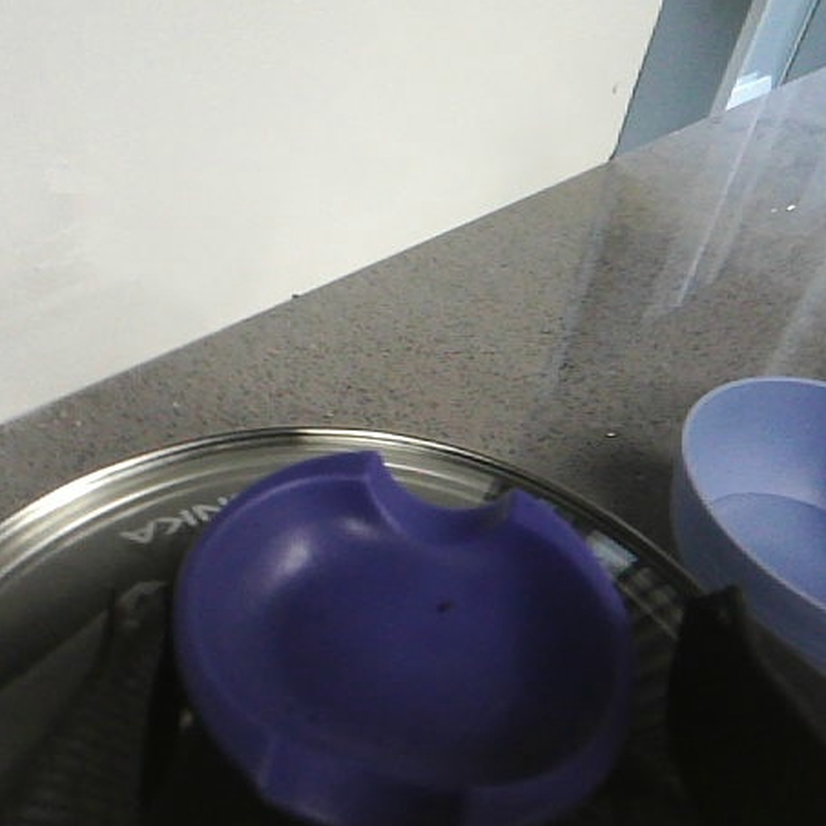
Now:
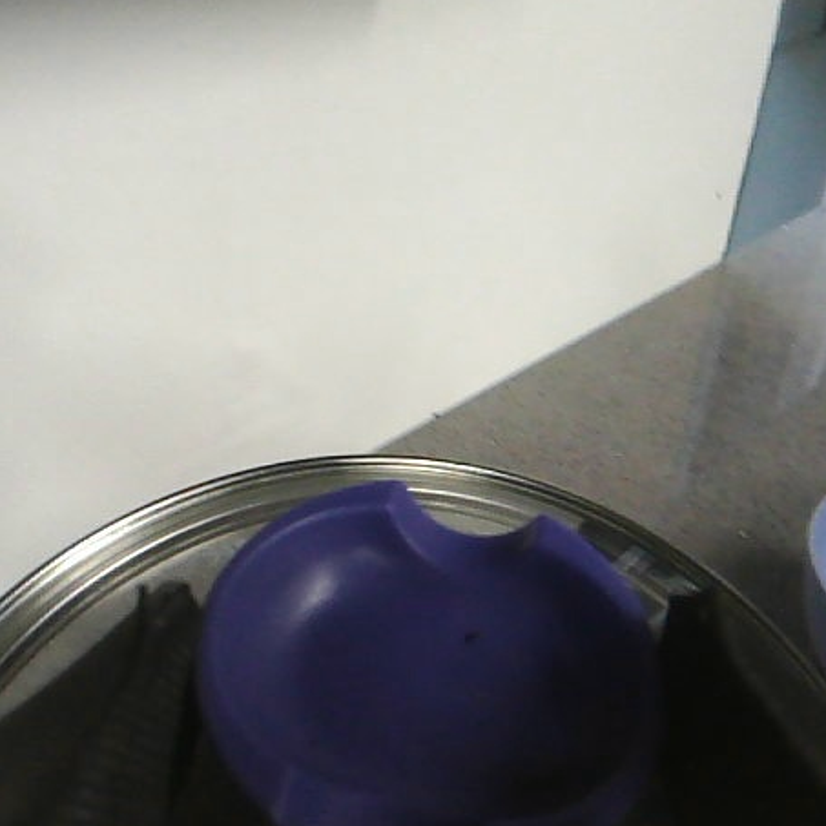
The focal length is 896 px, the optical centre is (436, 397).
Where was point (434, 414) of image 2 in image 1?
[294, 295]
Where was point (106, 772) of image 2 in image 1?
on the gripper
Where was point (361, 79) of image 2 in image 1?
out of view
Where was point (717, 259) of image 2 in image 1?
[606, 159]
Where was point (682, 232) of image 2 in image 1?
[572, 124]
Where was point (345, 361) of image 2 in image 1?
[188, 222]
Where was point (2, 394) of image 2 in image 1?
out of view
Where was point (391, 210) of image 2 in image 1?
[247, 43]
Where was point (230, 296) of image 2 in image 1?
[40, 121]
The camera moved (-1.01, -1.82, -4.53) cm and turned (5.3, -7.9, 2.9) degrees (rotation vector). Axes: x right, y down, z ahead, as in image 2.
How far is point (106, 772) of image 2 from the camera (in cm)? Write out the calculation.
In image 1: it moves with the camera, so can't triangulate
Depth by eye ≈ 7.9 cm
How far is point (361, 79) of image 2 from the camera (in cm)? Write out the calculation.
In image 1: out of view, so can't triangulate
Depth by eye ≈ 41.8 cm
